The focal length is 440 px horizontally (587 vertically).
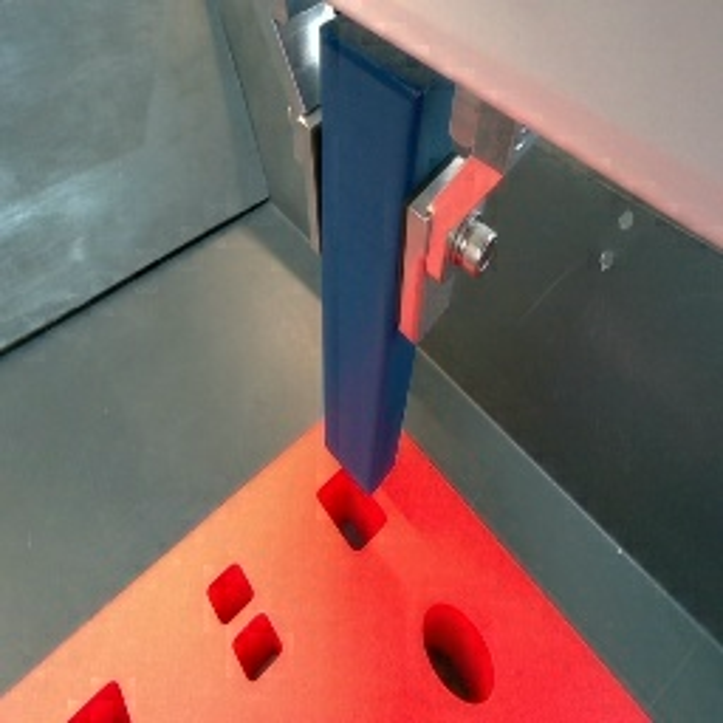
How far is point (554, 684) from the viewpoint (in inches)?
7.71

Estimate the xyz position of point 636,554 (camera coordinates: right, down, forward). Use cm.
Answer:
(17.9, 9.2, 27.5)

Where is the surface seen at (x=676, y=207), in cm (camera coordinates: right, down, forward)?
(4.6, -1.7, 6.3)

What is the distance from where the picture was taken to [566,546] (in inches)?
11.07

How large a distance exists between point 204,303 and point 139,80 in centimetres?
18.3

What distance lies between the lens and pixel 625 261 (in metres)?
0.247

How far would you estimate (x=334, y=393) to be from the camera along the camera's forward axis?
189 millimetres

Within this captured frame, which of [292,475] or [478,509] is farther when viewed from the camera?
[478,509]

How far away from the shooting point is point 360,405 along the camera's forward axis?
179 mm

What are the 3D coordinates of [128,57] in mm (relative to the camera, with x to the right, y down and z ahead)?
(-215, -218, 417)

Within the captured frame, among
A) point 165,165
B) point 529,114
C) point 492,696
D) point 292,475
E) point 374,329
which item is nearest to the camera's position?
point 529,114

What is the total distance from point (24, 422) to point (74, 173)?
0.174 m

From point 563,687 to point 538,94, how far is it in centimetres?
20.0

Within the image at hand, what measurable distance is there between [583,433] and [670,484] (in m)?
0.050

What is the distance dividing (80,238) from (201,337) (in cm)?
13.5

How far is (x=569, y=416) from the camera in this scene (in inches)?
11.36

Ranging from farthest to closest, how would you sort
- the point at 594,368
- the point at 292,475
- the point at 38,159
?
1. the point at 38,159
2. the point at 594,368
3. the point at 292,475

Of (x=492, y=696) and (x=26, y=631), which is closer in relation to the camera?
(x=492, y=696)

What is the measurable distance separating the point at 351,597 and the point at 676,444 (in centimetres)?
19.4

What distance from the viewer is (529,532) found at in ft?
0.937

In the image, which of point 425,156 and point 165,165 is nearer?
point 425,156

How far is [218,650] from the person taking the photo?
0.201m

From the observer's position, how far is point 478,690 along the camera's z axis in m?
0.212
